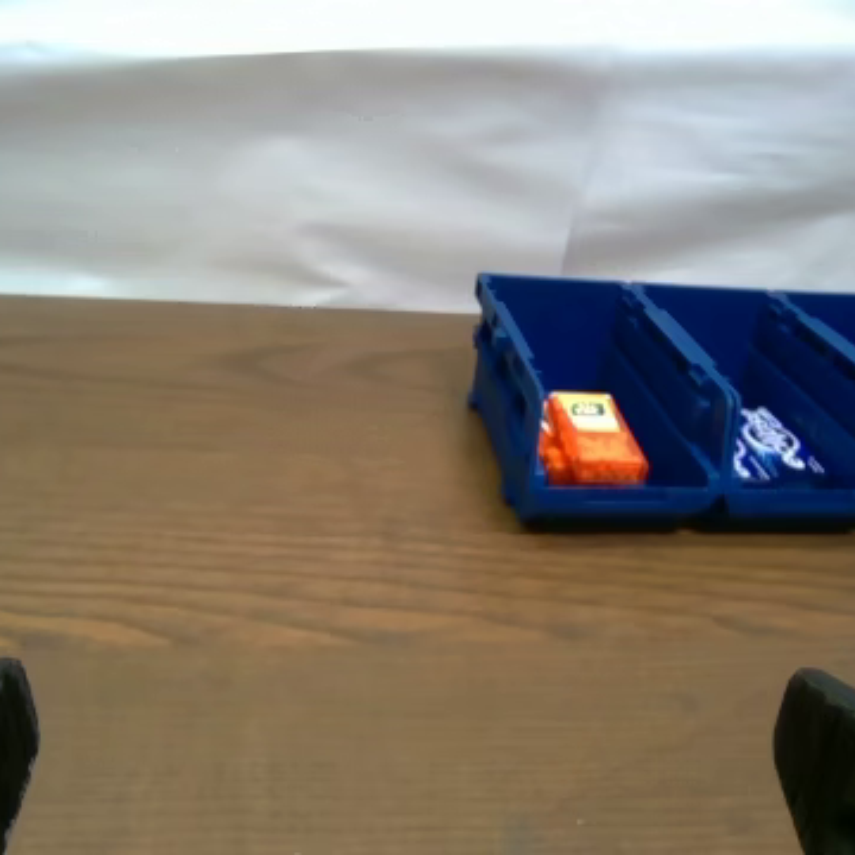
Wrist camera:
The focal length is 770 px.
Along the gripper's pointing direction, the orange box located at [592, 438] lies ahead of the fingertips by 0.283 m.
To center on the orange box located at [592, 438], the arm must translate right.
